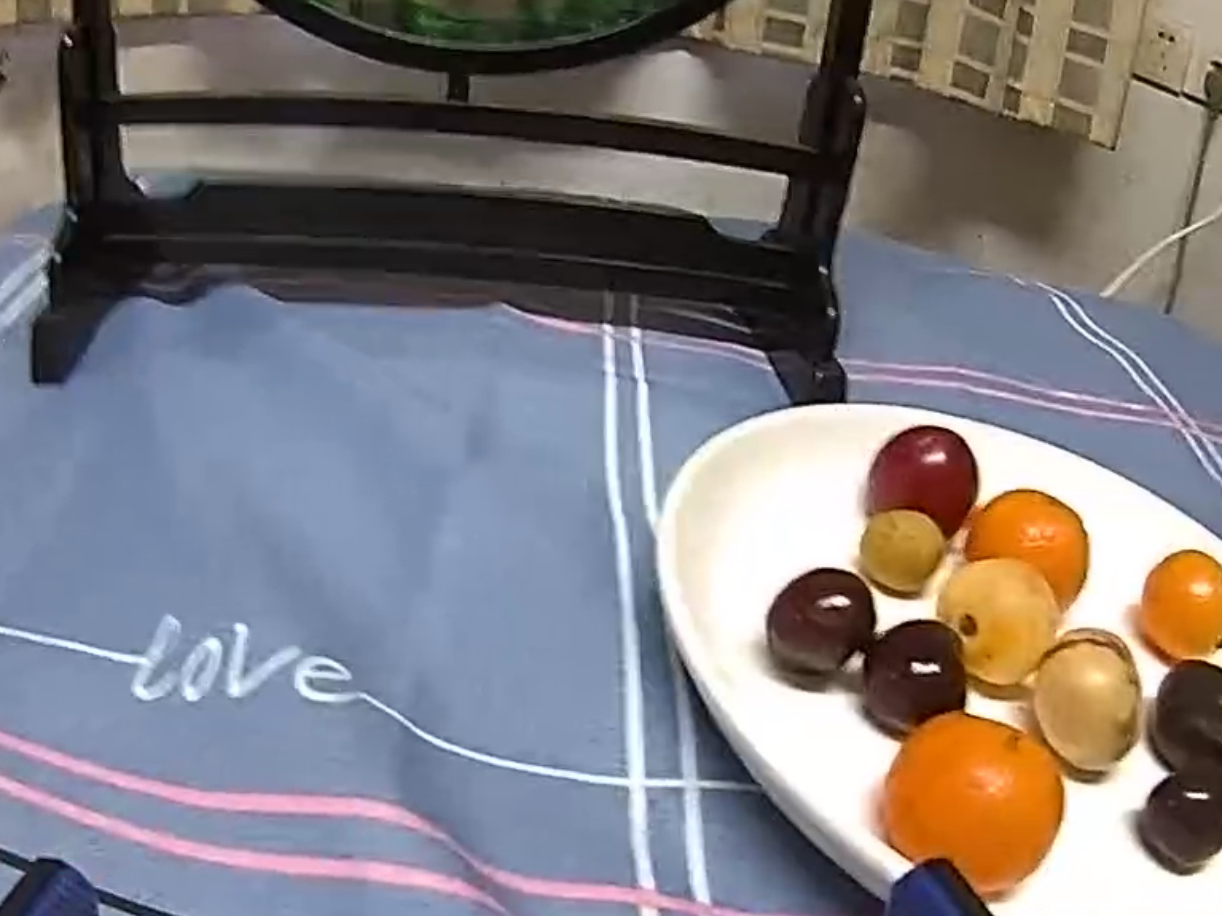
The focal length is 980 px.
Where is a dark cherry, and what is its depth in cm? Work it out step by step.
Pixel: (819, 620)
Opposite edges: (777, 664), (863, 578)
Size in pixels = √((863 - 777)² + (664 - 578)²) = 122 px
Physical size ≈ 3.3 cm
Distance = focal length · physical size / size in pixels = 980 · 3.3 / 122 = 26.5 cm
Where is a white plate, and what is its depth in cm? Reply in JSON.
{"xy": [767, 499], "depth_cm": 31.4}
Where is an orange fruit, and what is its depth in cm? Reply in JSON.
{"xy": [969, 786], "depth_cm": 19.2}
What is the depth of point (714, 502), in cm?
29.6
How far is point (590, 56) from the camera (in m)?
0.379
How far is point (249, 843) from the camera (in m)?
0.210
